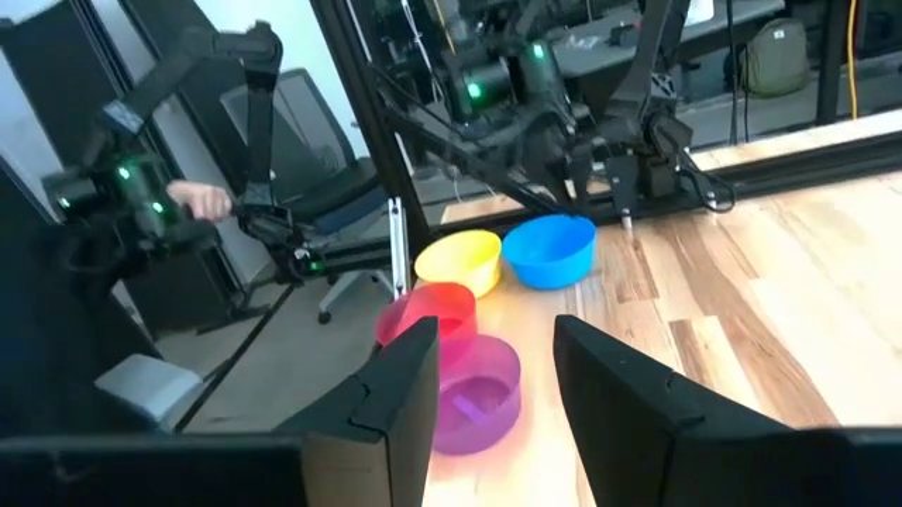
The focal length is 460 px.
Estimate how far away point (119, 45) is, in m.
2.210
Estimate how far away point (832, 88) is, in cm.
223.7
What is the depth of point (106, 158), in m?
0.594
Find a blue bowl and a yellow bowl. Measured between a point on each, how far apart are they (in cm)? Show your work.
Blue bowl: at (550, 245), depth ≈ 62.4 cm
Yellow bowl: at (461, 259), depth ≈ 65.1 cm
Offset in the image plane ≈ 12.2 cm
Depth offset = 65.1 − 62.4 = 2.7 cm
Straight-line distance = √(offset in the image plane² + depth offset²) = √(12.2² + 2.7²) = 12.5 cm
